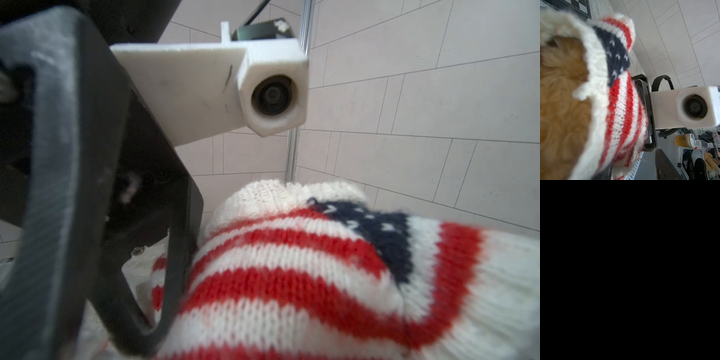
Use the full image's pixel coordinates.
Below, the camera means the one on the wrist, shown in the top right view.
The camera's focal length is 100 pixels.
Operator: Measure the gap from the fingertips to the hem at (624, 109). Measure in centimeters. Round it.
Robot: 6
